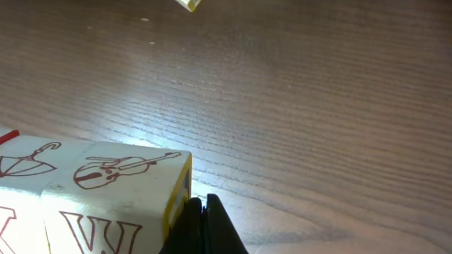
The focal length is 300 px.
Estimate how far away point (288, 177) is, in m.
0.228
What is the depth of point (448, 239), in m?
0.221
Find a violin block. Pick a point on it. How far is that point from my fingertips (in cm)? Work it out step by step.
Where the fingertips would meet: at (193, 222), depth ≈ 9.5 cm
Violin block: at (114, 200), depth ≈ 7.7 cm
Forward = object depth - fingertip depth = 7.7 - 9.5 = -1.8 cm
Right of the fingertips ≈ -2.0 cm
Down from the fingertips ≈ -1.2 cm
Straight-line distance = √(forward² + right² + down²) = √((-1.8)² + (-2.0)² + (-1.2)²) = 2.9 cm
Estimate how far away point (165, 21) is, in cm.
22.1
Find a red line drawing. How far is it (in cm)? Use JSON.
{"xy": [91, 179], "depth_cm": 8.5}
